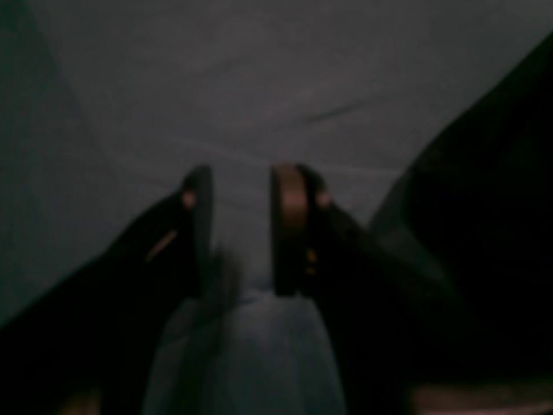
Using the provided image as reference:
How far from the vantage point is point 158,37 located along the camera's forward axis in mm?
145

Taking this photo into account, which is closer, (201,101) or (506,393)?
(506,393)

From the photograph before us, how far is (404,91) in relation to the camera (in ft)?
0.49

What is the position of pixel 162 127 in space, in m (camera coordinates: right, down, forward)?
(-0.055, -0.039, 0.147)

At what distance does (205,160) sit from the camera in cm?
14.8

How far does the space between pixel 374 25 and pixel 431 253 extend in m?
0.11

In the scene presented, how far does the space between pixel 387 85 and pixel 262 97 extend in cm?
5.7

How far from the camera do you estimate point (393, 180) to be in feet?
0.49

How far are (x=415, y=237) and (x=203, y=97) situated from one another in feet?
0.38

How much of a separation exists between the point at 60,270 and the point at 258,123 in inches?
4.82

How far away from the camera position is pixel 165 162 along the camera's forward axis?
0.15 metres

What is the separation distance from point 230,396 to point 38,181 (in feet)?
0.47

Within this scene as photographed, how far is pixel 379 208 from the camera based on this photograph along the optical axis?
0.487 ft

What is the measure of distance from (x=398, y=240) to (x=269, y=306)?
66mm

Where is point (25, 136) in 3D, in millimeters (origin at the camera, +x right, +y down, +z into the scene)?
(-125, -35, 146)

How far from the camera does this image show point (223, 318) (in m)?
0.15

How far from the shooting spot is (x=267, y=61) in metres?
0.15

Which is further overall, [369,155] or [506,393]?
[369,155]

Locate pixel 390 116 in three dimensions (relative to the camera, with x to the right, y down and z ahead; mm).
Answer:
(52, -42, 149)

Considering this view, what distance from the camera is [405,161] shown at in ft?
0.49
